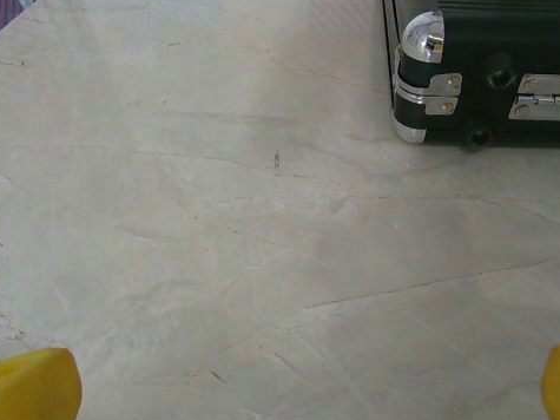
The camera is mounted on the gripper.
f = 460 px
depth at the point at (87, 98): 27.5cm
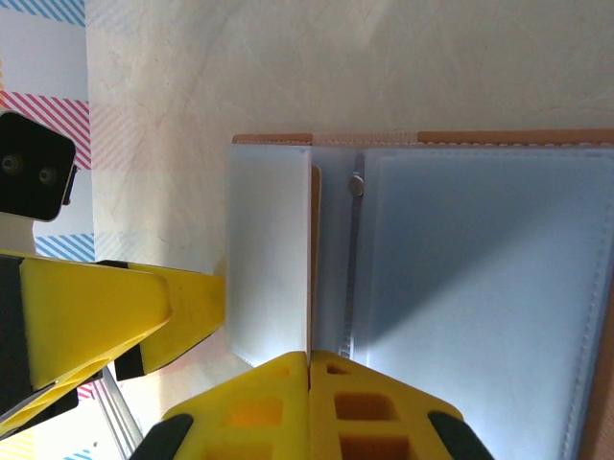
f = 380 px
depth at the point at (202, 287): 18.8cm
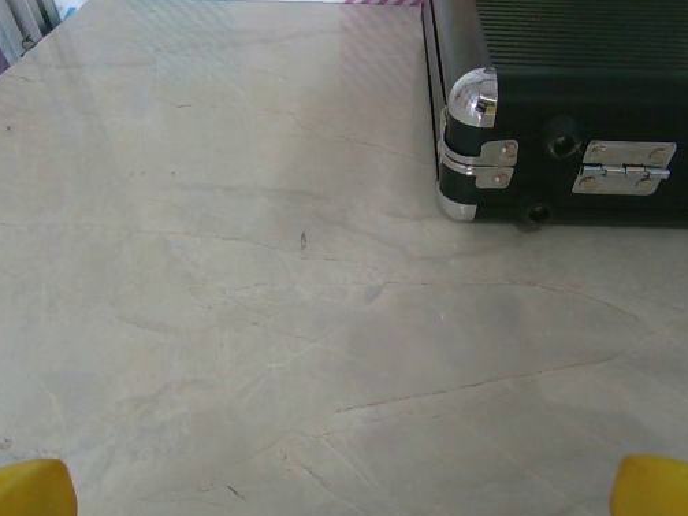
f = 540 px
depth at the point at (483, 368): 18.3cm
